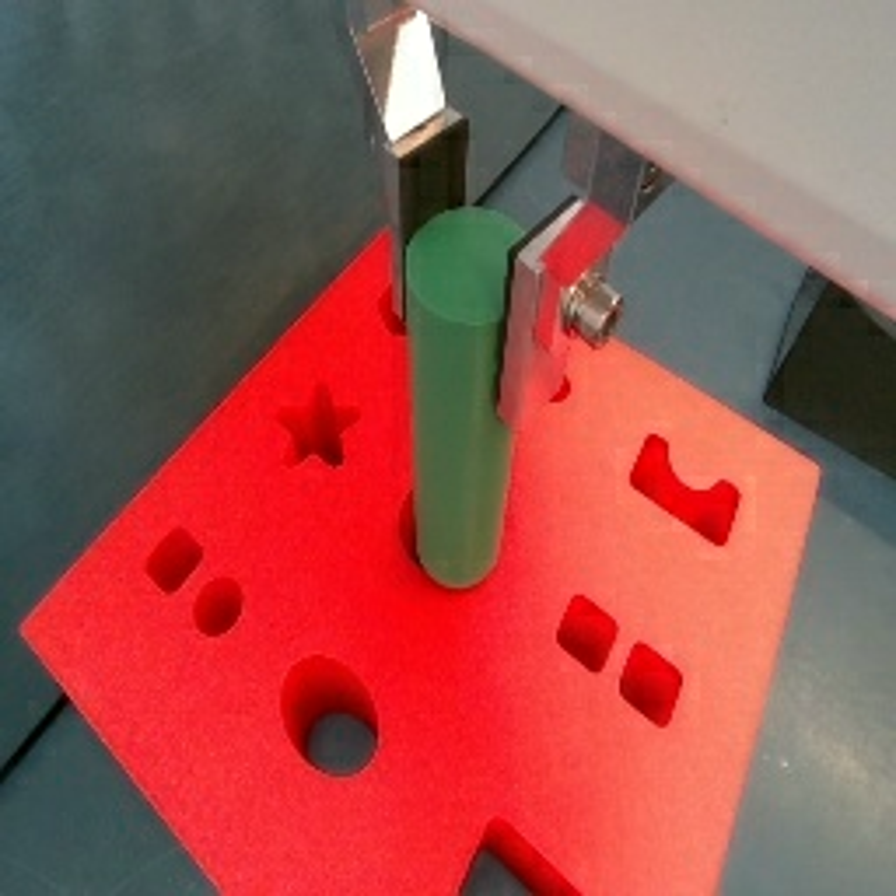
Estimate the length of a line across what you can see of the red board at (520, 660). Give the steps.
True size ≈ 23.6 cm
Opposite edges: (144, 494), (746, 760)
Size in pixels = √((746 − 144)² + (760 − 494)²) = 658 px
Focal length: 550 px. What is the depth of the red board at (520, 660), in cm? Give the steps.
Depth = focal length × true size / size in pixels = 550 × 23.6 / 658 = 19.7 cm
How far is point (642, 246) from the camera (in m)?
0.379
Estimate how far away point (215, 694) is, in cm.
18.8
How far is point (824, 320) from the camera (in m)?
0.273
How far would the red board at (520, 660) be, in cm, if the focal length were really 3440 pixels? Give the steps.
Depth = focal length × true size / size in pixels = 3440 × 23.6 / 658 = 123.4 cm
